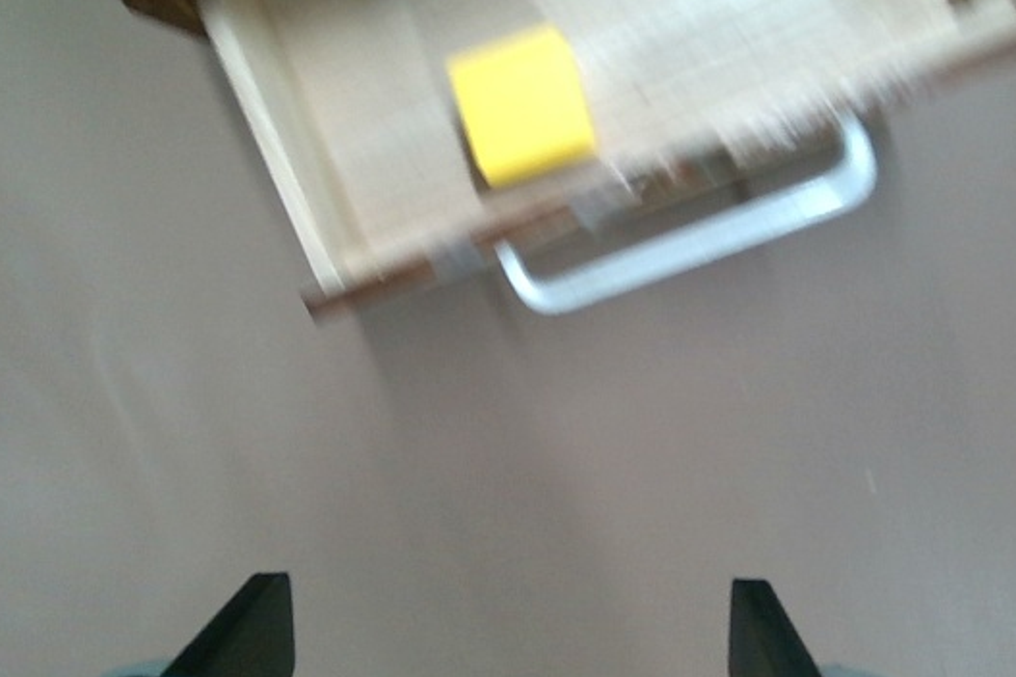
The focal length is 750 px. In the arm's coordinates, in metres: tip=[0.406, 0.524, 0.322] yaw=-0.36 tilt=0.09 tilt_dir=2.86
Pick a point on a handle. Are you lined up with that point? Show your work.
Handle: at (797, 207)
Where the gripper would land: (593, 354)
Gap right in the picture ≈ 0.103 m
Gap up in the picture ≈ 0.090 m
Picture right, in the arm's axes = (cos(yaw), sin(yaw)) = (cos(-0.36), sin(-0.36)) = (0.936, -0.352)
Picture up, in the arm's axes = (-sin(yaw), cos(yaw)) = (0.352, 0.936)
Move = gap right * picture right + gap up * picture up = 0.103 * (0.936, -0.352) + 0.090 * (0.352, 0.936) = (0.128, 0.048) m
New position = tip + move = (0.406, 0.524) + (0.128, 0.048) = (0.534, 0.572) m
Length of the move = sqrt(0.128^2 + 0.048^2) = 0.137 m
Lined up (within 0.02 m)? 0.137 >= 0.02, so no
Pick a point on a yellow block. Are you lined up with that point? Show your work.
Yellow block: at (517, 89)
Where the gripper would land: (593, 354)
Gap right in the picture ≈ -0.021 m
Gap up in the picture ≈ 0.136 m
Picture right, in the arm's axes = (cos(yaw), sin(yaw)) = (cos(-0.36), sin(-0.36)) = (0.936, -0.352)
Picture up, in the arm's axes = (-sin(yaw), cos(yaw)) = (0.352, 0.936)
Move = gap right * picture right + gap up * picture up = -0.021 * (0.936, -0.352) + 0.136 * (0.352, 0.936) = (0.028, 0.135) m
New position = tip + move = (0.406, 0.524) + (0.028, 0.135) = (0.434, 0.659) m
Length of the move = sqrt(0.028^2 + 0.135^2) = 0.138 m
Lined up (within 0.02 m)? 0.138 >= 0.02, so no
